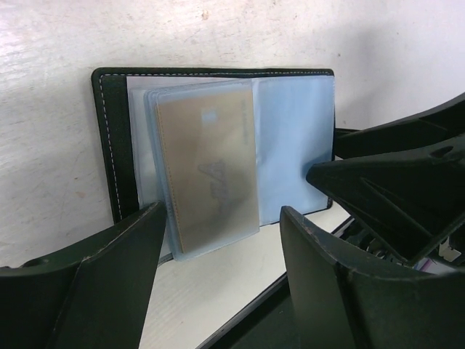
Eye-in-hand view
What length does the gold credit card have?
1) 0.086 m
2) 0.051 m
1
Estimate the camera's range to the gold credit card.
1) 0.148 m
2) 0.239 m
1
